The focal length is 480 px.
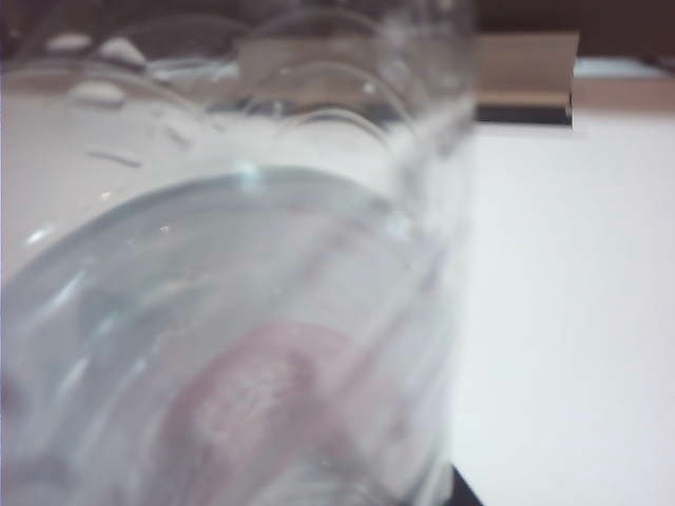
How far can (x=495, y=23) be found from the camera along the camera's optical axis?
462mm

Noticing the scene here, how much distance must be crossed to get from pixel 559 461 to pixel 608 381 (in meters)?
0.045

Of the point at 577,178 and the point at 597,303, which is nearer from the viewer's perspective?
the point at 597,303

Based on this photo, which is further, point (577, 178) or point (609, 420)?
point (577, 178)

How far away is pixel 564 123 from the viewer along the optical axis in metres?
0.400

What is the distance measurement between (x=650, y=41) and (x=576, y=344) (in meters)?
0.364

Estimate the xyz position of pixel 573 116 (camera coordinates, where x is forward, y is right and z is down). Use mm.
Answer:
(411, 196, -115)

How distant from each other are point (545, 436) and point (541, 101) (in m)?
0.357

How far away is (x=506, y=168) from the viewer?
13.87 inches

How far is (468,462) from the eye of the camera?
0.174m

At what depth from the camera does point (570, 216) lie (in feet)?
0.962

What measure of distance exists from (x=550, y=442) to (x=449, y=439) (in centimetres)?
3.6

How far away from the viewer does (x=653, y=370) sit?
0.647 ft

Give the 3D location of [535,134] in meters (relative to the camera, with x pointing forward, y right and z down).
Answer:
(0.391, 0.156, -0.095)

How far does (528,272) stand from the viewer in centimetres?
25.5

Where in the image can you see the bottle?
[244, 315]

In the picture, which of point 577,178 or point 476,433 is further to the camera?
point 577,178

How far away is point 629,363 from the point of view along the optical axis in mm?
202
